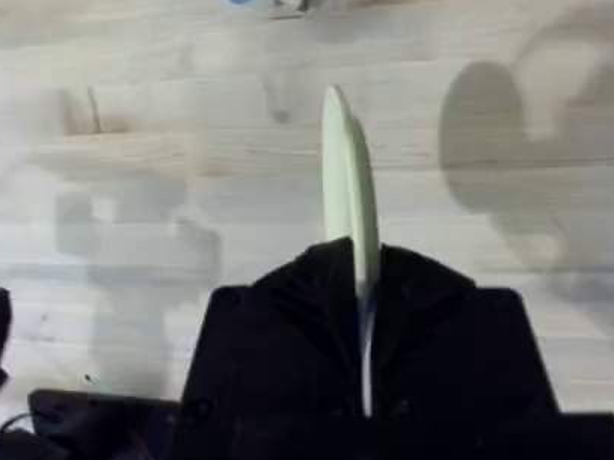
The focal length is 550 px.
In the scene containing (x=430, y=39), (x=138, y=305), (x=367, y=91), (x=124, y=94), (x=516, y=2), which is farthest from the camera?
(x=138, y=305)

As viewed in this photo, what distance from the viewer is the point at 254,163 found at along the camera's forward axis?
0.516 metres

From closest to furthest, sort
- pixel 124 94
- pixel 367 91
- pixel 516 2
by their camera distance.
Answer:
1. pixel 516 2
2. pixel 367 91
3. pixel 124 94

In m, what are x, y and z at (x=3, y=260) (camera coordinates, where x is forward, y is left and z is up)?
(0.654, 0.337, -0.033)

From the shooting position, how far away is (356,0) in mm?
448

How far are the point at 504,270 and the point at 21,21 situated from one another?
523mm

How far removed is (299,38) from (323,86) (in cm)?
4.6

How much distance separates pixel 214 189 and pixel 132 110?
112 mm

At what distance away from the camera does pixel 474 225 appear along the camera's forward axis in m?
0.457

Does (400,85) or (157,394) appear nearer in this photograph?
(400,85)

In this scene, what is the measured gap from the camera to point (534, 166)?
0.428 m

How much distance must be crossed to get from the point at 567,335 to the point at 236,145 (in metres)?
0.338

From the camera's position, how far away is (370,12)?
1.465 ft

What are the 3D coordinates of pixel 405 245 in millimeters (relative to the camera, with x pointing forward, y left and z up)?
(483, -87, -13)

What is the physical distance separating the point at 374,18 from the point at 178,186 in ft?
0.806

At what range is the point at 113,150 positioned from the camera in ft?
1.862

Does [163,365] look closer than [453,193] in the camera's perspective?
No

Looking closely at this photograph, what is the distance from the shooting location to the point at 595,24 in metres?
0.389

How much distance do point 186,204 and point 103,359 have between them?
0.217 meters

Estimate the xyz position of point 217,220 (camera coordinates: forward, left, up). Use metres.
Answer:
(0.544, 0.085, 0.009)

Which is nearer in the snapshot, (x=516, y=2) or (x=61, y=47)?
(x=516, y=2)

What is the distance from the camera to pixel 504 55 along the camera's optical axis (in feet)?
1.367

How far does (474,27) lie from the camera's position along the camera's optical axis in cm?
42.0
